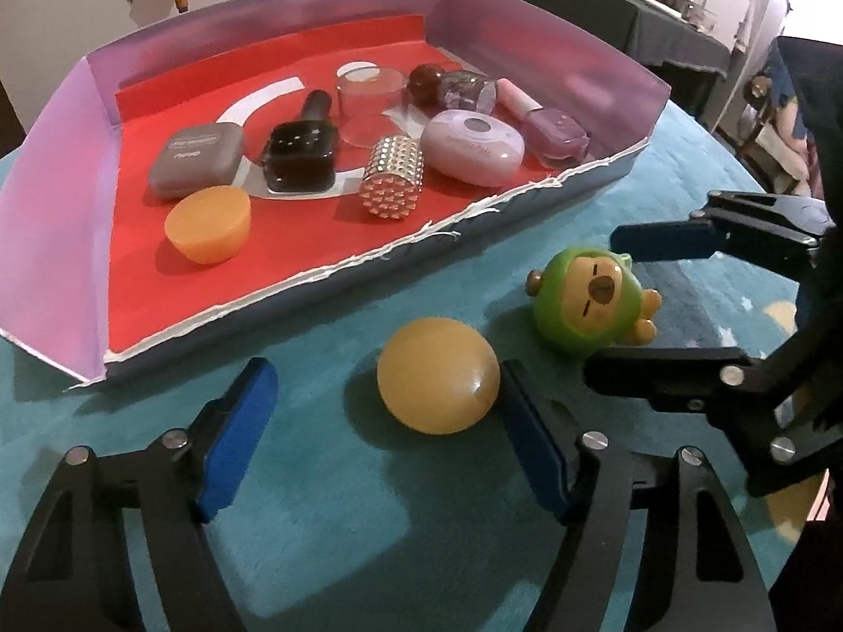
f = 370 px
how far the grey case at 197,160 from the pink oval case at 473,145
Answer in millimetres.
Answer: 131 mm.
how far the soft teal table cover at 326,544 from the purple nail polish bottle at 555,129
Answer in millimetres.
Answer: 216 mm.
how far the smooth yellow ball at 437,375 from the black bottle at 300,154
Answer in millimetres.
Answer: 110 mm.
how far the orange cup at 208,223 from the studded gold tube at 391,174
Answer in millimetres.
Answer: 73 mm.
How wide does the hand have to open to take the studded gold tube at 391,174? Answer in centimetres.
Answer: 2.4 cm.
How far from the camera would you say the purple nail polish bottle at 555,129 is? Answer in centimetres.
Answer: 17.8 cm.
